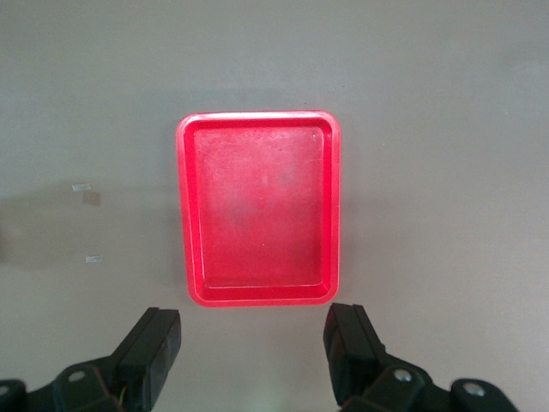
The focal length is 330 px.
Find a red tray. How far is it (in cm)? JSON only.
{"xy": [260, 172], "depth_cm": 56.8}
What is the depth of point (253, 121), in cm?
53.9
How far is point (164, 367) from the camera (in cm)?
18.6
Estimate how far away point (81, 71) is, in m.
0.54
